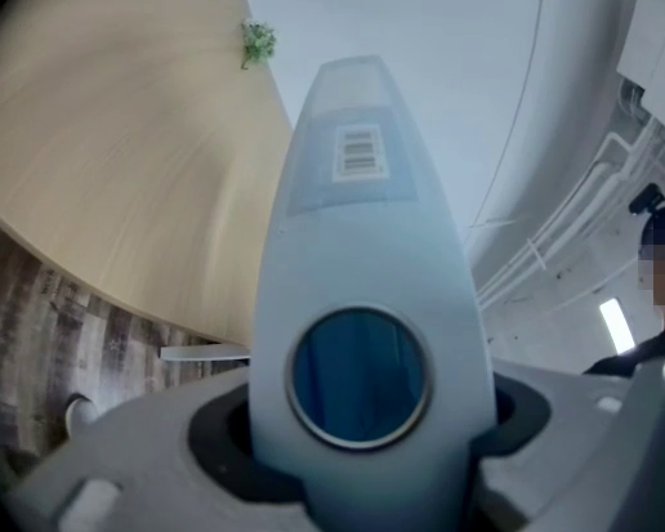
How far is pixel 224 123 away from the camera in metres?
0.394

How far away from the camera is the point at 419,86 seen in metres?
0.722

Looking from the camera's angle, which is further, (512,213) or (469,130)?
(512,213)

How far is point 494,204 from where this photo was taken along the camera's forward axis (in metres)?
1.569

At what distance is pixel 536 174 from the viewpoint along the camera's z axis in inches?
47.48

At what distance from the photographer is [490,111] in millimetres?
785

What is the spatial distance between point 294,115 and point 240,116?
0.506 m

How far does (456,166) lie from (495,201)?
2.769ft

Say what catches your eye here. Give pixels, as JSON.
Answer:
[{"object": "round dark blue disc", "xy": [360, 375]}, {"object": "barcode label", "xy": [360, 151]}]

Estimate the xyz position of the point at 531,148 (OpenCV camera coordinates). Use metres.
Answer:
(1.648, -1.030, 0.974)

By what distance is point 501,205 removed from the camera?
1587 mm

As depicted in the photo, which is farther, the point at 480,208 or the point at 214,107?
the point at 480,208

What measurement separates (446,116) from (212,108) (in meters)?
1.197

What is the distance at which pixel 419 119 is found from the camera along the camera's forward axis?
879mm

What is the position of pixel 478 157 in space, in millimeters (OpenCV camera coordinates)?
(1078, -839, 1101)

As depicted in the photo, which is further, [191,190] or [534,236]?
[534,236]

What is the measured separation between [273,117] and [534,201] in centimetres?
282.3

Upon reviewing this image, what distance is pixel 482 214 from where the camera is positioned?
5.560 feet
